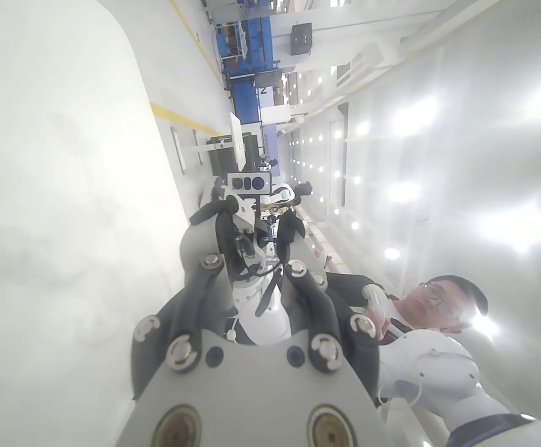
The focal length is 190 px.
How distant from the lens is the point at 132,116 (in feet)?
1.277

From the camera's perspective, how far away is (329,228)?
645.5cm

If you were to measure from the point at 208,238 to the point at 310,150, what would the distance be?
7014mm

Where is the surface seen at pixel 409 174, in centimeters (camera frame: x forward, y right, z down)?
(398.5, 316.4, -101.4)

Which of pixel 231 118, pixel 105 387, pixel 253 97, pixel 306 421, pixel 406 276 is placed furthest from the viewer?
pixel 253 97

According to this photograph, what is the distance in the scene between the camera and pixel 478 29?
114.54 inches

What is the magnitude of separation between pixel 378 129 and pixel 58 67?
5.703 metres

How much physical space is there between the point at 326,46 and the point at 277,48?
1163 mm

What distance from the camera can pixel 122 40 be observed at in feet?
1.263

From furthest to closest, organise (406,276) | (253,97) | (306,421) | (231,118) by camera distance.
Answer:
(253,97) → (406,276) → (231,118) → (306,421)

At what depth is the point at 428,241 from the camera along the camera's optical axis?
3.754 m

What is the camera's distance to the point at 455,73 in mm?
3182

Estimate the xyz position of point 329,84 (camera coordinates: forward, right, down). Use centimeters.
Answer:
(553.5, 202.3, -402.9)

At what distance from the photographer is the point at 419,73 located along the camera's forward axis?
12.010ft

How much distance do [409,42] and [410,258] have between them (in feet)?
14.433

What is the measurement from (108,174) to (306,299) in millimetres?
374

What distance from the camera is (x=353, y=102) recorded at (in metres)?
5.188

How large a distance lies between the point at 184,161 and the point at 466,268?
4.794 meters

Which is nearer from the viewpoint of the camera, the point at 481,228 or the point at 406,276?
the point at 481,228

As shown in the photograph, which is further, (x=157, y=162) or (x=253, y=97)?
(x=253, y=97)

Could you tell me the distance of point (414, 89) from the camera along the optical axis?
12.373 feet

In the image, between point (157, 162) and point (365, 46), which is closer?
point (157, 162)

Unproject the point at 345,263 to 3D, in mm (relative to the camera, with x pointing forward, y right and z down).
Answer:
(5762, 2626, 1249)
